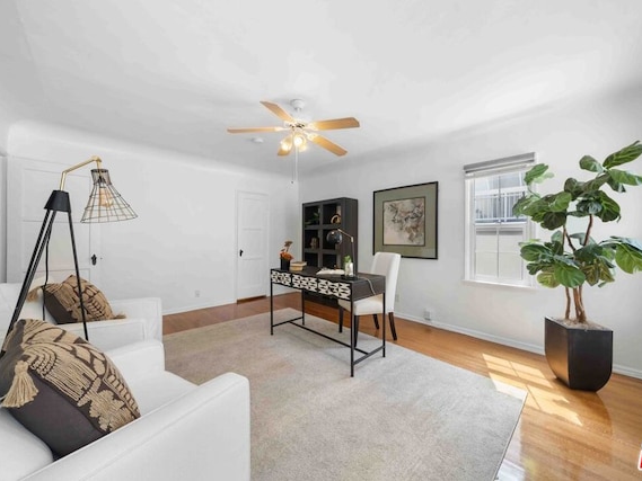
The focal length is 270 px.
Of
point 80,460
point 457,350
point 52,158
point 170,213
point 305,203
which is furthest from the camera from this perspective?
point 305,203

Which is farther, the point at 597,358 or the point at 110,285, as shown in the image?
the point at 110,285

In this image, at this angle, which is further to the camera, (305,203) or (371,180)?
(305,203)

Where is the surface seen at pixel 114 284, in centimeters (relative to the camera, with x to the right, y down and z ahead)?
(-279, 60, 383)

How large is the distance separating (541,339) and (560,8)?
274cm

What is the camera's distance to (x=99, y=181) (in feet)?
5.01

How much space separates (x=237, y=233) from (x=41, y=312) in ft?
10.4

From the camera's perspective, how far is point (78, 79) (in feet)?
7.27

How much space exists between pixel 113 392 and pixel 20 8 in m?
2.08

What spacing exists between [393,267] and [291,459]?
1.90 m

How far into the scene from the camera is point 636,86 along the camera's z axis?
6.83ft

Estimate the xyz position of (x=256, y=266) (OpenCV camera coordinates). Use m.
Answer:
(-1.22, 0.50, 5.32)

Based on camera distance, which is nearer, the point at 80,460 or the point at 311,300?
the point at 80,460

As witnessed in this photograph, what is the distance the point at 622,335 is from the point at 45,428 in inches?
146

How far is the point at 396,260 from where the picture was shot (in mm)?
2907

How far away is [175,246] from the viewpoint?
4345 millimetres

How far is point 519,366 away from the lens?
2419 mm

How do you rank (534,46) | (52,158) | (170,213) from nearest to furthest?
(534,46)
(52,158)
(170,213)

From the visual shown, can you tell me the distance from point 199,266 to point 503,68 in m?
4.58

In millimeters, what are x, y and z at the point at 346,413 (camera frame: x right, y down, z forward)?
(179, 1168, 1826)

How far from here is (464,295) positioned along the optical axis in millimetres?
3243

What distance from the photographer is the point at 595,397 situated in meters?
1.95

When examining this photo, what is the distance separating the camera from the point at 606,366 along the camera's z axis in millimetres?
1922
